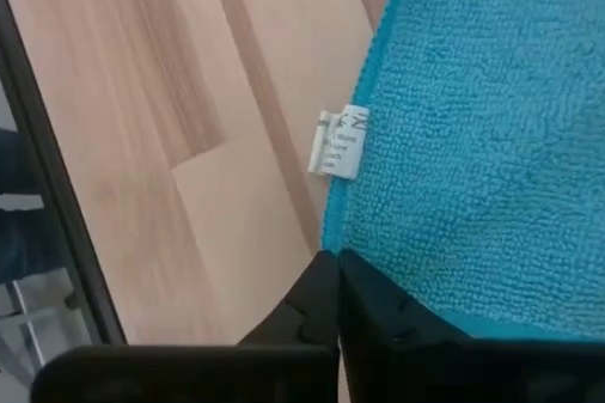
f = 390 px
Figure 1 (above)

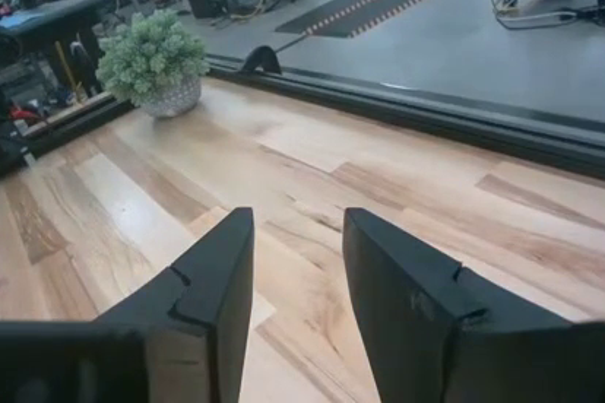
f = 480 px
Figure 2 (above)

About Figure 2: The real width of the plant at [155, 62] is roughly 14.1 cm.
